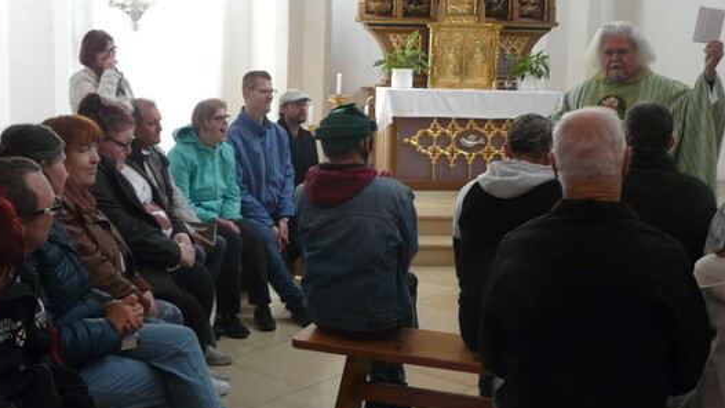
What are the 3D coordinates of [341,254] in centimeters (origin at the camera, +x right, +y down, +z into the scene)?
(-8, 18, 321)

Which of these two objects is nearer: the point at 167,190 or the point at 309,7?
the point at 167,190

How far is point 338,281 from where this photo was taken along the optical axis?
3235 millimetres

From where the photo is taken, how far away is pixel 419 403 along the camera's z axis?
133 inches

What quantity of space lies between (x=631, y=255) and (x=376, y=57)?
8353 millimetres

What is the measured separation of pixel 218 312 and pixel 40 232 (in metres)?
2.61

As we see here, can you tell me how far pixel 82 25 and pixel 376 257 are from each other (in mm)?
5384

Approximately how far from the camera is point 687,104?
4.27m

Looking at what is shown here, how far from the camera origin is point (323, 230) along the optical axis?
3.24 metres

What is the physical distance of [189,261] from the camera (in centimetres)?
413

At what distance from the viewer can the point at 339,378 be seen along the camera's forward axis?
13.8ft

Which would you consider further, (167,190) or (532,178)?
(167,190)

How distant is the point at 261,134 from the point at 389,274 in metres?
2.40

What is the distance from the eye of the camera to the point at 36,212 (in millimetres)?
2199

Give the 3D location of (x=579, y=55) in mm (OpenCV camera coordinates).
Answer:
(2334, -1599, 9941)

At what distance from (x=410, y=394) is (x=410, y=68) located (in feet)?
17.9

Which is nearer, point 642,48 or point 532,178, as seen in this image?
point 532,178

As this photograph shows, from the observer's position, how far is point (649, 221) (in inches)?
116

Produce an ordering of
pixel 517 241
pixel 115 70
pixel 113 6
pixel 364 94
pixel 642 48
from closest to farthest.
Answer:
pixel 517 241 → pixel 642 48 → pixel 115 70 → pixel 113 6 → pixel 364 94

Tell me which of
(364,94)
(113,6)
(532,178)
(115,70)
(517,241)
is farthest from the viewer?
(364,94)

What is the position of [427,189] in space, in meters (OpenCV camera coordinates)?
(0.57, -0.13, 7.96)

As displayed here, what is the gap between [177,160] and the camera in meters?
4.92

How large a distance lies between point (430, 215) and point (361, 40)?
12.5 ft
